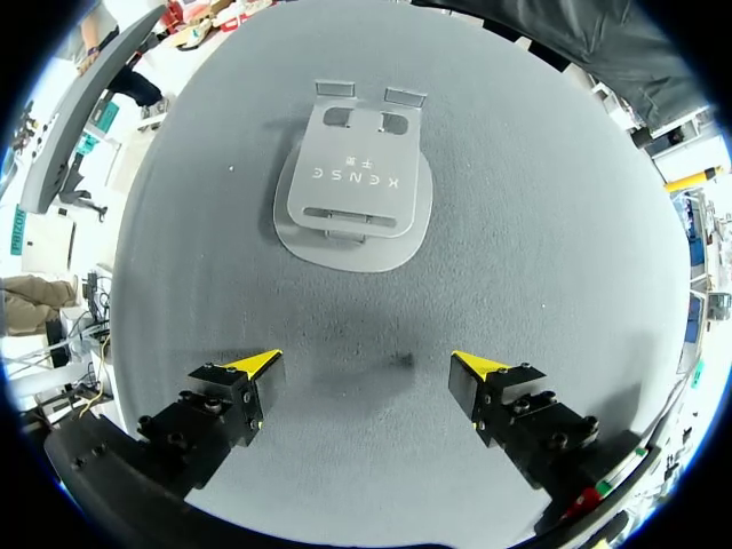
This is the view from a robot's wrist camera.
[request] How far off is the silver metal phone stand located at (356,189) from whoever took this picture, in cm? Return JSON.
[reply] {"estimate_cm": 10.6}
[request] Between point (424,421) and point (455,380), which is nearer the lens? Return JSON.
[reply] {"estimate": "point (455,380)"}
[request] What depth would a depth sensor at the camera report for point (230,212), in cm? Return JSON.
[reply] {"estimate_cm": 11.8}
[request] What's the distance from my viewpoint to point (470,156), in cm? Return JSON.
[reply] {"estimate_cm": 12.9}
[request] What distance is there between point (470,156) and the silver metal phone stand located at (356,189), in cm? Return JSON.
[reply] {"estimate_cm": 8.0}
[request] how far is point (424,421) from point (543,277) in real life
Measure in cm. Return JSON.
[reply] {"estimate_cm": 11.8}
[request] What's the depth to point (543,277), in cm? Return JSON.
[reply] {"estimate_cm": 12.8}
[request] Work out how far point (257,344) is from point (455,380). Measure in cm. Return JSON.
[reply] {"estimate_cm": 10.1}
